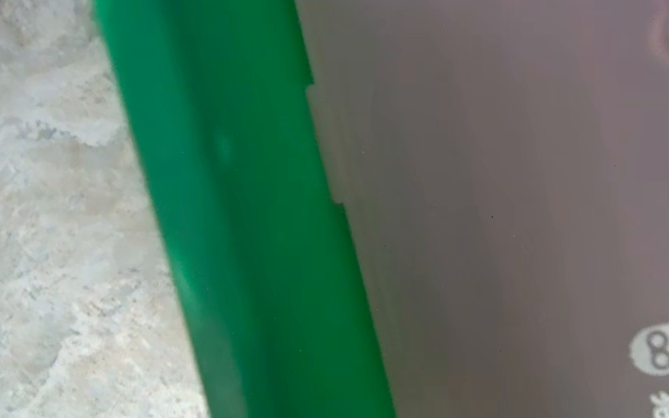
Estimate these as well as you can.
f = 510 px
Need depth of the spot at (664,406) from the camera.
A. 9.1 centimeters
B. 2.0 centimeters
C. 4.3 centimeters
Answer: A
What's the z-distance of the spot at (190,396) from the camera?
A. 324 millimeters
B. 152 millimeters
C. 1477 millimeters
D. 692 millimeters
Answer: B
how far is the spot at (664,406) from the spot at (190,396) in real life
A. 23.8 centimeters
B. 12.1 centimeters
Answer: B
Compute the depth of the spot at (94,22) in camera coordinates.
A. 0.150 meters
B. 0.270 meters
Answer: A
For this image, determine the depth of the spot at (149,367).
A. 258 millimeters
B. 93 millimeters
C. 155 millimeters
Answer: C
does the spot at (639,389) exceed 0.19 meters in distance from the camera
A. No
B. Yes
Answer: A
